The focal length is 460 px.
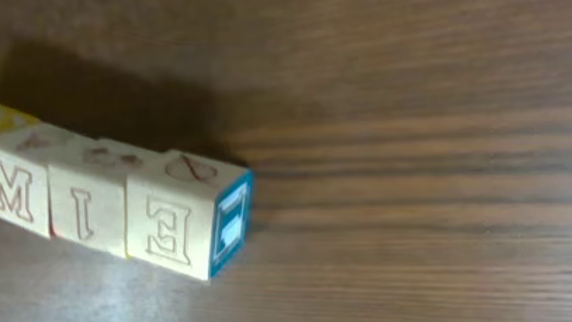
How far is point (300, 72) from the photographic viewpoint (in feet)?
0.470

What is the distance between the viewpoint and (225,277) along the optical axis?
0.175 m

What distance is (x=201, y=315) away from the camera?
0.606ft

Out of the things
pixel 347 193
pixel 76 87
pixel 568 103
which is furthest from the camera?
pixel 76 87

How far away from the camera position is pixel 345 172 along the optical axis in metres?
0.148

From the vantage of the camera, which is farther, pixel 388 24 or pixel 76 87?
pixel 76 87

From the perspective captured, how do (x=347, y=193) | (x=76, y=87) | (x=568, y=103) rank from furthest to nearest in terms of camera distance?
(x=76, y=87) > (x=347, y=193) > (x=568, y=103)

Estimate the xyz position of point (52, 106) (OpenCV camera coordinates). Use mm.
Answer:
(-92, -22, 178)

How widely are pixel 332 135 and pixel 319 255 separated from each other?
43 mm

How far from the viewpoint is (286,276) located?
166 mm

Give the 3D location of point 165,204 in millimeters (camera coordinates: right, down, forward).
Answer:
(-36, 13, 135)

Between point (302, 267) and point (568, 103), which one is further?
point (302, 267)

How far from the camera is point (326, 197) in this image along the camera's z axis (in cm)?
15.2

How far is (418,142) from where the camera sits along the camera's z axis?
13.8 cm

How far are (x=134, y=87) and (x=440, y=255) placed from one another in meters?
0.119

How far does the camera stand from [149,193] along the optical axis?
136mm

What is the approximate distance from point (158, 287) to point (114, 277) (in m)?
0.022

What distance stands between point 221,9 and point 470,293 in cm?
12.0

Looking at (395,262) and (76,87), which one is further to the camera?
(76,87)

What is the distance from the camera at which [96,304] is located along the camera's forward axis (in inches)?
8.00

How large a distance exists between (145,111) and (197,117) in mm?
21

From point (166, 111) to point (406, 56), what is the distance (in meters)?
0.083

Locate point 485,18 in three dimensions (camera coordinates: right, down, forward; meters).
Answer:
(0.052, -0.037, 0.124)
